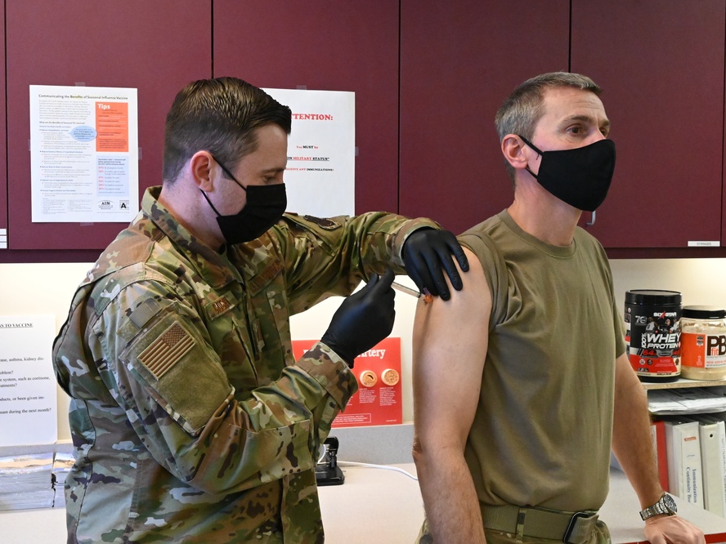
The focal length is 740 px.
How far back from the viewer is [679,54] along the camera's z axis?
7.73 ft

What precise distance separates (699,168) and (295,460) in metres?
1.85

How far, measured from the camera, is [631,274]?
110 inches

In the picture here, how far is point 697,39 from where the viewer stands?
2.37m

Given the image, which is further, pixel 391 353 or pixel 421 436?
pixel 391 353

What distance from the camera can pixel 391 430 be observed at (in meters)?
2.55

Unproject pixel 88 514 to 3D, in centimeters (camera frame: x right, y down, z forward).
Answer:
(-44, 39, 119)

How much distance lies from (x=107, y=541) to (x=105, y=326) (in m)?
0.35

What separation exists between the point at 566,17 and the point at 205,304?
63.3 inches

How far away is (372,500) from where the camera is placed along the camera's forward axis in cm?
221

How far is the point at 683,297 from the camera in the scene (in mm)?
2837

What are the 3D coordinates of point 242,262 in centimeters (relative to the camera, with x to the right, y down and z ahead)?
(-22, -2, 137)

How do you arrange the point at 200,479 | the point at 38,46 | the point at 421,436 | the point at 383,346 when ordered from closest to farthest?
the point at 200,479, the point at 421,436, the point at 38,46, the point at 383,346

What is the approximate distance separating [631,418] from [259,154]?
3.52 feet

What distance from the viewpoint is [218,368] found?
1.11 meters

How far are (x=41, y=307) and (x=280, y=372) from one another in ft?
4.10

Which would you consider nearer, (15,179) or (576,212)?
(576,212)

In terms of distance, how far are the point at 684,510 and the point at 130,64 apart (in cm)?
193

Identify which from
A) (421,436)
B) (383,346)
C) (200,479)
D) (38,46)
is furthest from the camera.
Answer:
(383,346)

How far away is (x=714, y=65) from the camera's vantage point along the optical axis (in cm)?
239

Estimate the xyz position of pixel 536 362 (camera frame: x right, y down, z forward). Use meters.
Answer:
(0.33, 0.17, 1.39)

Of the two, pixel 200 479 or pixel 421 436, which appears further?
pixel 421 436

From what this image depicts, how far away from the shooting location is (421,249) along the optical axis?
54.8 inches
